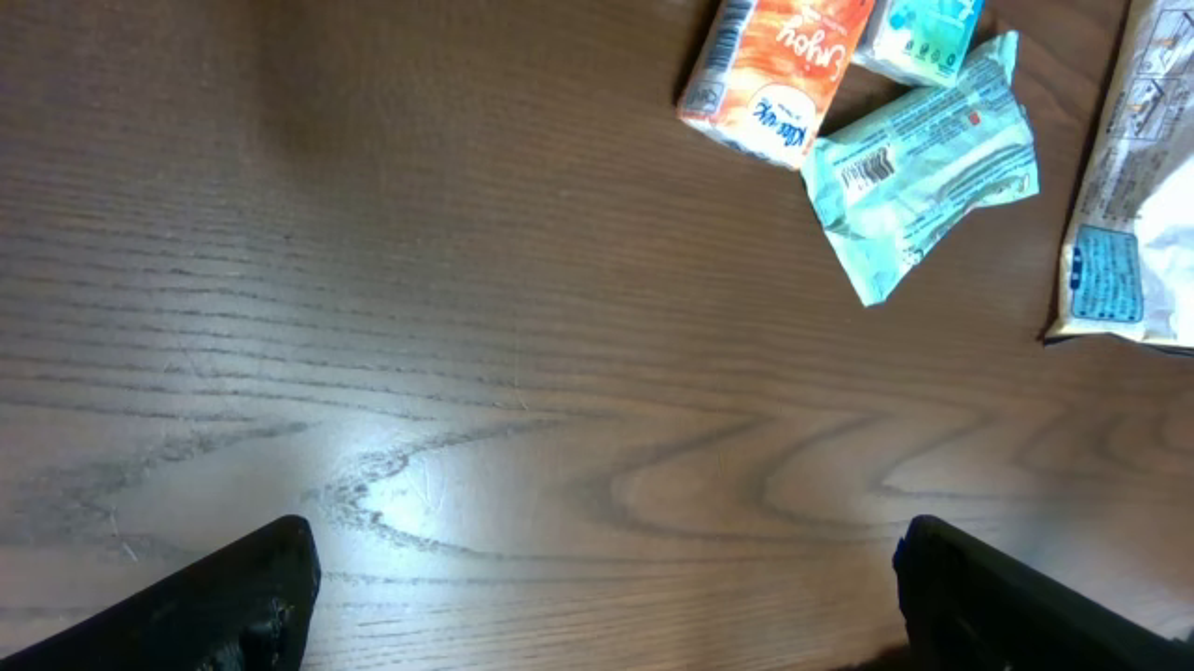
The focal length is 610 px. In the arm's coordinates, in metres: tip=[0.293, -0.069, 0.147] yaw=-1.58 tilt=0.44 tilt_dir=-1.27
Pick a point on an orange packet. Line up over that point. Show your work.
Orange packet: pixel (780, 43)
Spot straight below the gripper: (431, 302)
Offset right in the image ≈ 0.125 m
Offset up in the image ≈ 0.093 m
Image right, in the arm's axes = (cos(yaw), sin(yaw)) = (cos(-1.58), sin(-1.58)) = (-0.009, -1.000)
Image up, in the arm's axes = (-sin(yaw), cos(yaw)) = (1.000, -0.009)
Move = offset right × image right + offset up × image up = 0.125 × (-0.009, -1.000) + 0.093 × (1.000, -0.009) = (0.092, -0.126) m
New position = tip + move = (0.293, -0.069) + (0.092, -0.126) = (0.385, -0.195) m
Distance to move = √(0.092² + (-0.126)²) = 0.156 m
Lined up before moving (within 0.02 m)? 0.156 ≥ 0.02, so no
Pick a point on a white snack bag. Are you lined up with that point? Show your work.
White snack bag: pixel (1125, 280)
Spot straight below the gripper: (431, 302)
Offset right in the image ≈ 0.408 m
Offset up in the image ≈ -0.020 m, after correcting for the viewing angle (in raw pixels, the point is above the landing spot)
Image right, in the arm's axes = (cos(yaw), sin(yaw)) = (cos(-1.58), sin(-1.58)) = (-0.009, -1.000)
Image up, in the arm's axes = (-sin(yaw), cos(yaw)) = (1.000, -0.009)
Move = offset right × image right + offset up × image up = 0.408 × (-0.009, -1.000) + (-0.020) × (1.000, -0.009) = (-0.024, -0.408) m
New position = tip + move = (0.293, -0.069) + (-0.024, -0.408) = (0.269, -0.477) m
Distance to move = √((-0.024)² + (-0.408)²) = 0.409 m
Lined up (within 0.02 m)? 0.409 ≥ 0.02, so no
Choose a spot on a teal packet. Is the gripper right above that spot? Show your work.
Teal packet: pixel (930, 159)
Spot straight below the gripper: (431, 302)
Offset right in the image ≈ 0.213 m
Offset up in the image ≈ 0.052 m
Image right, in the arm's axes = (cos(yaw), sin(yaw)) = (cos(-1.58), sin(-1.58)) = (-0.009, -1.000)
Image up, in the arm's axes = (-sin(yaw), cos(yaw)) = (1.000, -0.009)
Move = offset right × image right + offset up × image up = 0.213 × (-0.009, -1.000) + 0.052 × (1.000, -0.009) = (0.050, -0.213) m
New position = tip + move = (0.293, -0.069) + (0.050, -0.213) = (0.343, -0.282) m
Distance to move = √(0.050² + (-0.213)²) = 0.219 m
Lined up (within 0.02 m)? 0.219 ≥ 0.02, so no
